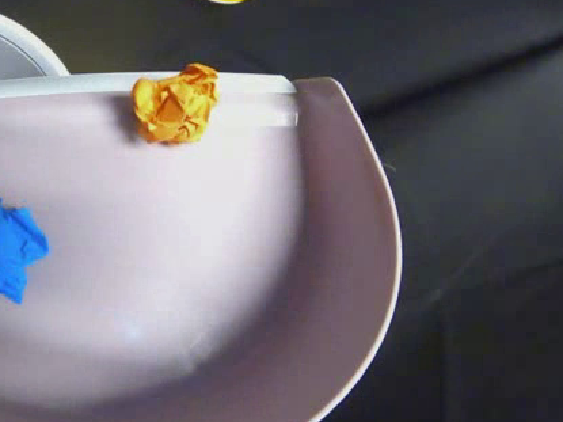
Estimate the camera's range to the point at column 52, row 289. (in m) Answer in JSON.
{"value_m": 0.132}
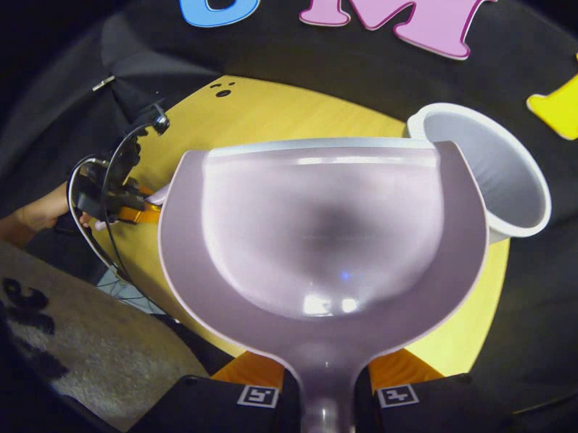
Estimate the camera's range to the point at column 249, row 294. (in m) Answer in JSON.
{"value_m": 0.148}
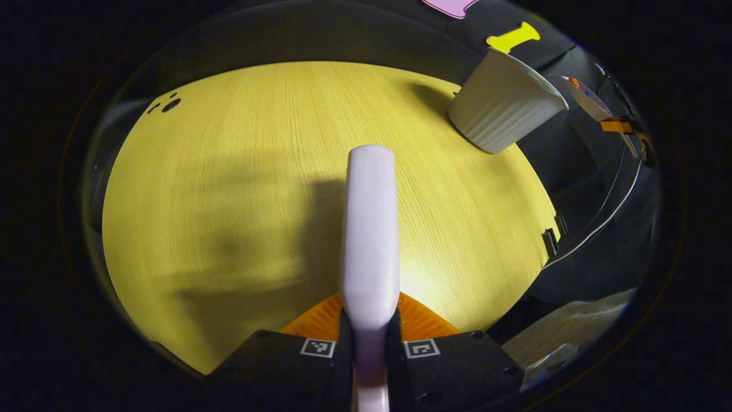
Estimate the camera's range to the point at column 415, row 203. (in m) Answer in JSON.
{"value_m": 0.237}
